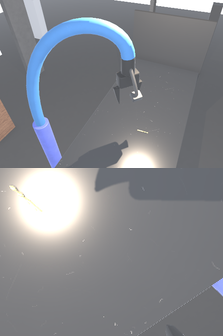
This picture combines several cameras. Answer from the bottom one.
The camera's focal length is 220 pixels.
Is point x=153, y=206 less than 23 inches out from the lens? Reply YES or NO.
YES.
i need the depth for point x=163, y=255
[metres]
0.379 metres.
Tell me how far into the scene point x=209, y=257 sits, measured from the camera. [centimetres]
39.0 centimetres.
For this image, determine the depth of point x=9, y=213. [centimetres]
32.3 centimetres.
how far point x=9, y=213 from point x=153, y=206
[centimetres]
22.3 centimetres.
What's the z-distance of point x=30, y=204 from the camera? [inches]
12.5 inches.
